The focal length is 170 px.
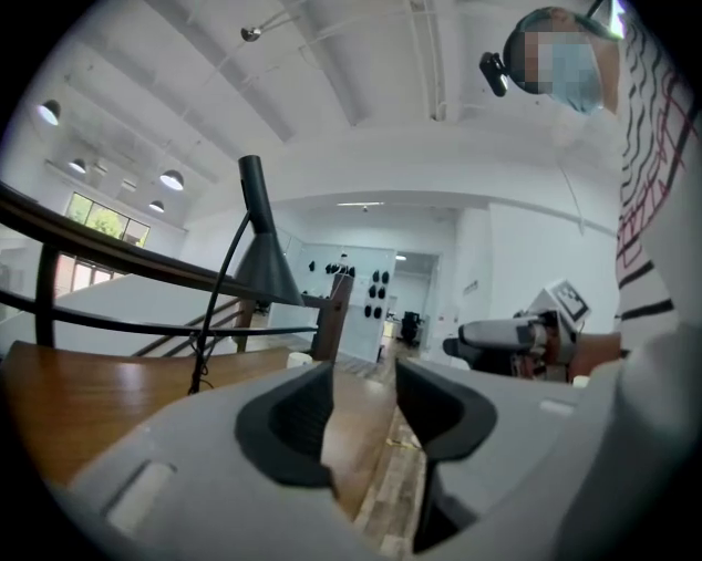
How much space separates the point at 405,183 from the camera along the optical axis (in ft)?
5.11

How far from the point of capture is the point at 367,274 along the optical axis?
12.310 ft

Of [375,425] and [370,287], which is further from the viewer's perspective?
[370,287]

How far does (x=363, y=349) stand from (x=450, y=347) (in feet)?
11.81

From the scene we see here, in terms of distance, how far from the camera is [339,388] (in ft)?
1.89

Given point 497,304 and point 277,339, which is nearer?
point 497,304

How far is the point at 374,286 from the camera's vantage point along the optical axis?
365.5cm

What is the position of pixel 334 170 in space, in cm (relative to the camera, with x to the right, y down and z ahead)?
(-22.5, -144.9, 196.8)

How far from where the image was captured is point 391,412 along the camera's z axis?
45.9cm

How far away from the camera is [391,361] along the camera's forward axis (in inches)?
139.31

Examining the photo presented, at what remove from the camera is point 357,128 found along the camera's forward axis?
2057 mm

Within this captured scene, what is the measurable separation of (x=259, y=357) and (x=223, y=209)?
4034 millimetres

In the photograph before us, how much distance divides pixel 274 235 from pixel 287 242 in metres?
4.10

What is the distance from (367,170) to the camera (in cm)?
177.6

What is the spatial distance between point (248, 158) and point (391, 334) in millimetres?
5343

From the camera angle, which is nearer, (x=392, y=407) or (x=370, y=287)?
(x=392, y=407)

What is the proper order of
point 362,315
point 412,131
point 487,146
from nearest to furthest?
1. point 487,146
2. point 412,131
3. point 362,315

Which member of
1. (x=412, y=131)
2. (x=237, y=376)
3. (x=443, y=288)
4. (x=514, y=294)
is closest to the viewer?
(x=237, y=376)

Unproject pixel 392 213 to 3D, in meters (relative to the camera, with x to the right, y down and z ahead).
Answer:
(0.952, -1.570, 3.625)

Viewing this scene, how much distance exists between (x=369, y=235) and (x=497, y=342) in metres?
3.81

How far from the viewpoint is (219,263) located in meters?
2.96

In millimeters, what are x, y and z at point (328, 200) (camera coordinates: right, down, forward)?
(-305, -1050, 2065)

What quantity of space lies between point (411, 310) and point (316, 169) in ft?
13.87
